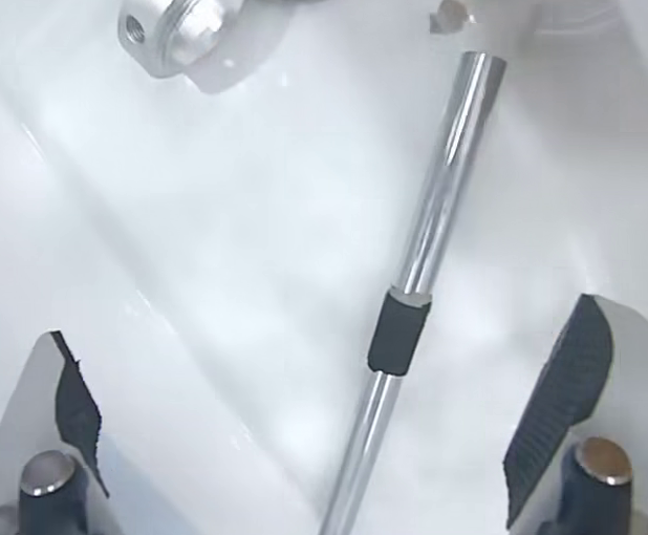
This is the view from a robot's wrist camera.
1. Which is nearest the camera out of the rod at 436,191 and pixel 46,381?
pixel 46,381
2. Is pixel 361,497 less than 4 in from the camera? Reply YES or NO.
NO
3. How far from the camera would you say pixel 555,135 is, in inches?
about 6.9 in
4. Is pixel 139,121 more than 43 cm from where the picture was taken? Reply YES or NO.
NO
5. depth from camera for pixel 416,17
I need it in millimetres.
about 171 mm
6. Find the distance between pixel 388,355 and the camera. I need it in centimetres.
about 20.4 cm
